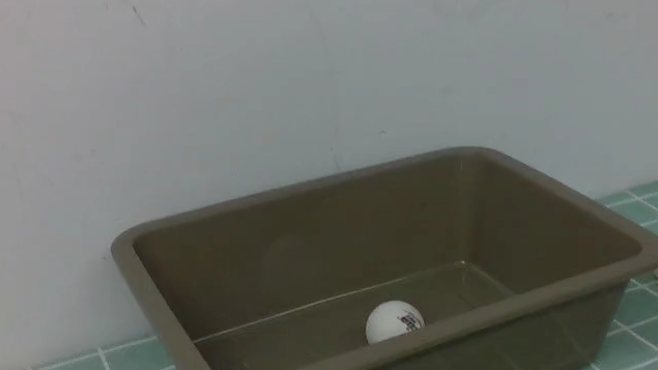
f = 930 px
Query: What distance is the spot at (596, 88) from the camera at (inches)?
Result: Approximately 31.7 inches.
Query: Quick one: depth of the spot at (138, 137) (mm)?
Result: Approximately 643 millimeters.
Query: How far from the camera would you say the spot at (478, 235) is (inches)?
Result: Approximately 29.0 inches.
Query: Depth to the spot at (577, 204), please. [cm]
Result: Approximately 63.3 centimeters.
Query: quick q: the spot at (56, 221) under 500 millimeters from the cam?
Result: No.
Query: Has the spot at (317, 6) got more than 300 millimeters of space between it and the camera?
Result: Yes.
